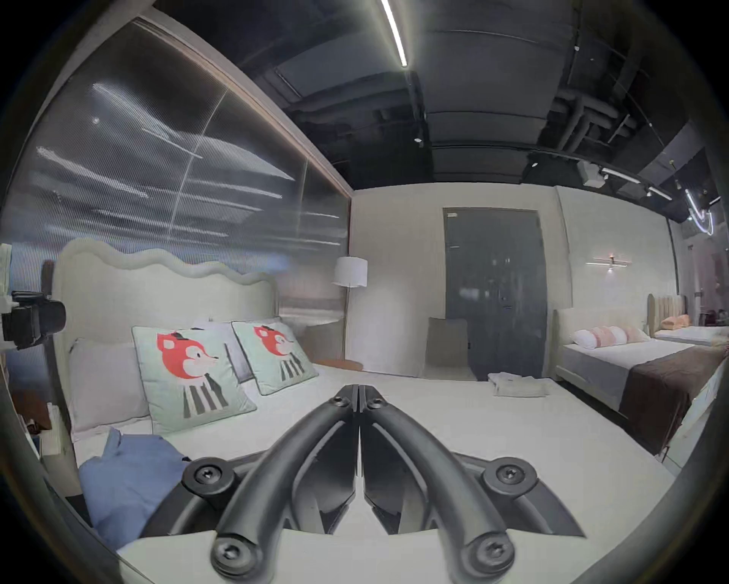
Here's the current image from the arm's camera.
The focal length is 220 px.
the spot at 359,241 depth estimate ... 10.2 ft
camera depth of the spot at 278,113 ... 4.8 ft
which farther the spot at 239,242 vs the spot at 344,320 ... The spot at 344,320
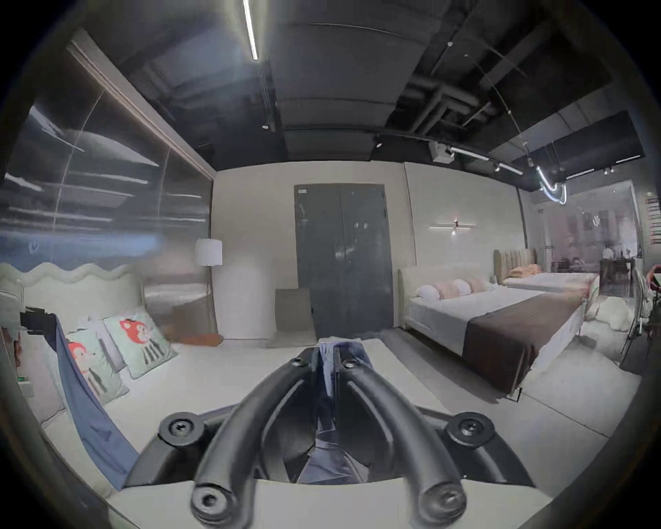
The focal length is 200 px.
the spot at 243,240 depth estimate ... 9.0 ft
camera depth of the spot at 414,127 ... 8.8 ft
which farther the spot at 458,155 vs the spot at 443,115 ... The spot at 458,155
